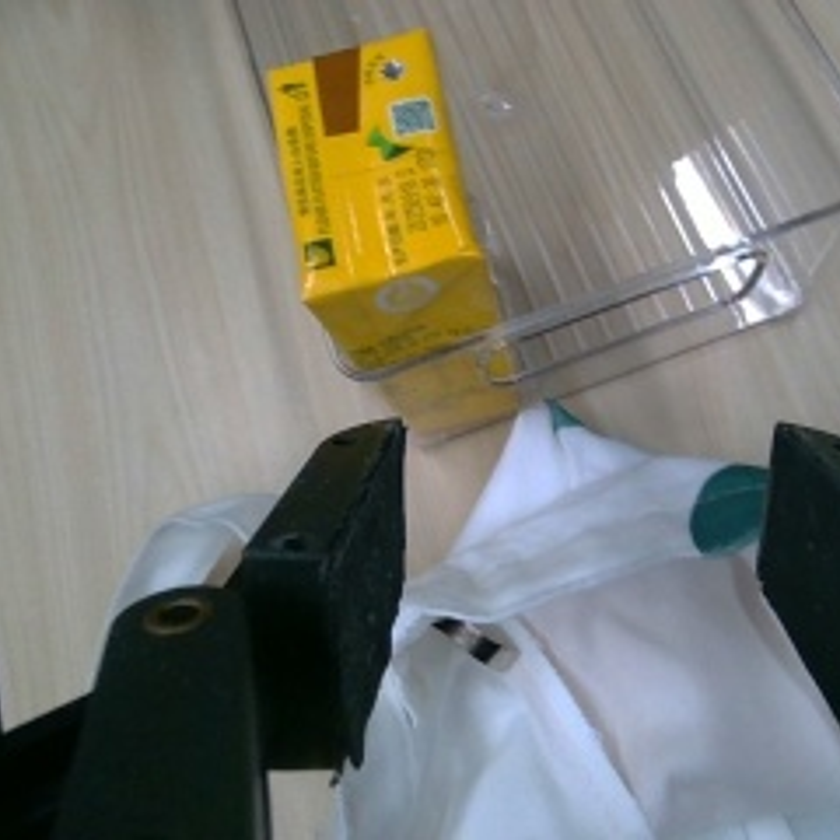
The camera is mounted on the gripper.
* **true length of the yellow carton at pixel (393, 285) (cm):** 7.5
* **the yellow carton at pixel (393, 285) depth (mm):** 166
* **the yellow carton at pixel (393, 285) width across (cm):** 3.8
